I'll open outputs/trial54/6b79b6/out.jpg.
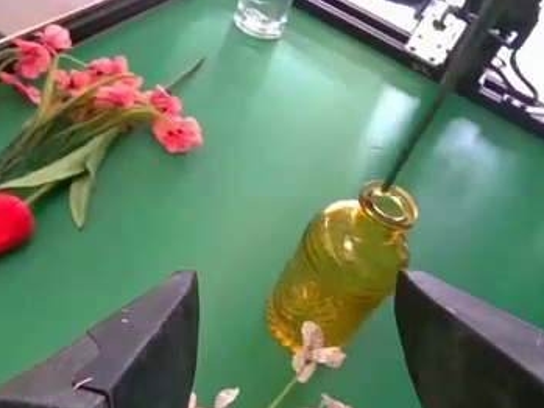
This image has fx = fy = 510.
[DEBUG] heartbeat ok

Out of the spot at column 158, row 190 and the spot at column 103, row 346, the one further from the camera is the spot at column 158, row 190.
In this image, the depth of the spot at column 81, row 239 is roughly 35 cm.
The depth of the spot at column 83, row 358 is 6 cm.
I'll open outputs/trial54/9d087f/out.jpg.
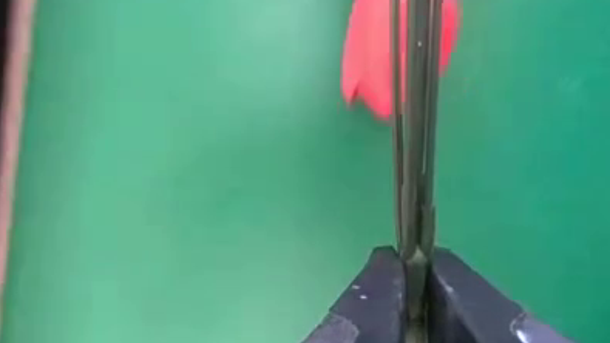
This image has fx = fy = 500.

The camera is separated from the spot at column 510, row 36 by 18 cm.
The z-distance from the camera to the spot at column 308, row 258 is 19 cm.
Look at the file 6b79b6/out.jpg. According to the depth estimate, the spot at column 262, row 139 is 49 cm from the camera.
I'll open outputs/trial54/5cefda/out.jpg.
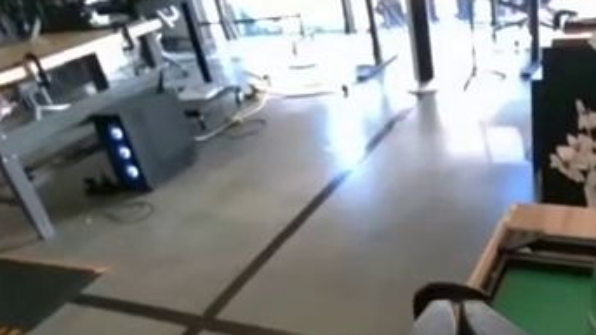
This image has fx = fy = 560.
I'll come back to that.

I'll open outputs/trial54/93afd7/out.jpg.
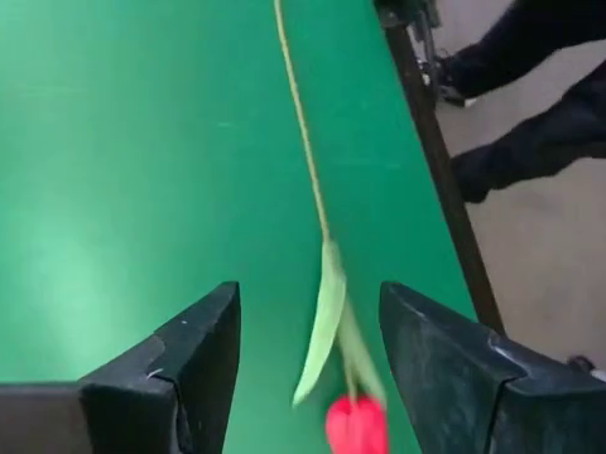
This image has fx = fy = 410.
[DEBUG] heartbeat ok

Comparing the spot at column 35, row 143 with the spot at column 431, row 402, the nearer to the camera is the spot at column 431, row 402.
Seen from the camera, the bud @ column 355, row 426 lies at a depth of 26 cm.
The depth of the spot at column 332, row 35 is 30 cm.
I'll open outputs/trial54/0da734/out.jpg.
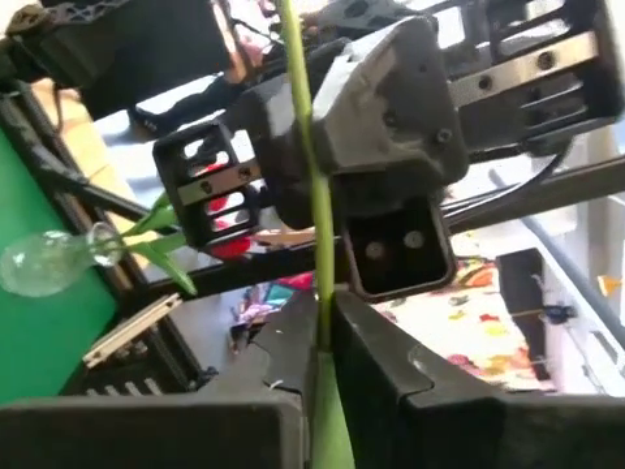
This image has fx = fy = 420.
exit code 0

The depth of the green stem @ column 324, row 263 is 10 cm.
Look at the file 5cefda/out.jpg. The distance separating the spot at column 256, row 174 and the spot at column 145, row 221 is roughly 69 cm.
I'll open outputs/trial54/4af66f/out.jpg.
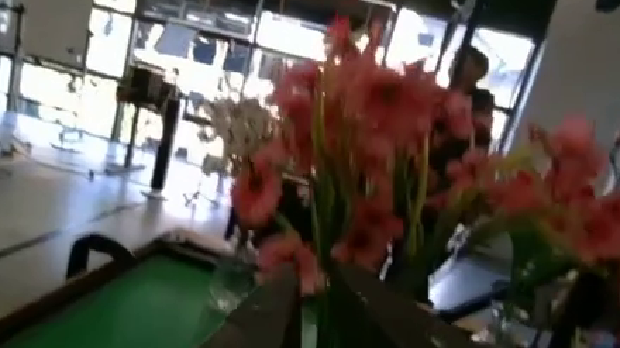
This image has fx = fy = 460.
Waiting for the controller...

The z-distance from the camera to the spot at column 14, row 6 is 385 cm.
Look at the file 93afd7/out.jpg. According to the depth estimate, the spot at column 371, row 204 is 30 cm from the camera.
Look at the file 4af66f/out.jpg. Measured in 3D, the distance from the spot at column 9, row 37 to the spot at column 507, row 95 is 505 cm.
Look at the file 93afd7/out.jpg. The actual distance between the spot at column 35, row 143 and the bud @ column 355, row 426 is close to 27 cm.
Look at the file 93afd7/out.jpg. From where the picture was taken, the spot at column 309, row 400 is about 27 cm away.
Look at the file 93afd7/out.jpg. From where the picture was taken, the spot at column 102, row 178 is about 25 cm away.
